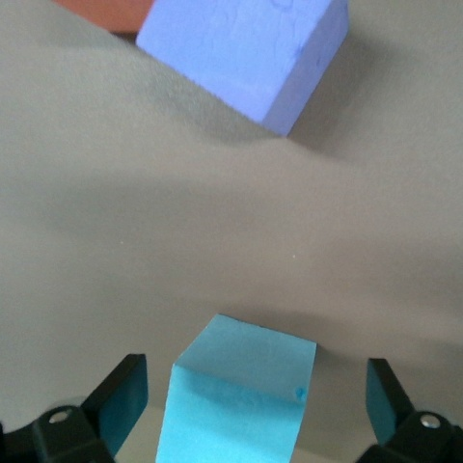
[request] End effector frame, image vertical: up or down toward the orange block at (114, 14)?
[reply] Up.
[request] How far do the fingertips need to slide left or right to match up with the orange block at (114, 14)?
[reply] 67 millimeters left.
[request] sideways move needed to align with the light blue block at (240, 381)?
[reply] 8 millimeters left.
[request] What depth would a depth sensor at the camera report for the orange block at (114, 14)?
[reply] Approx. 172 millimeters.
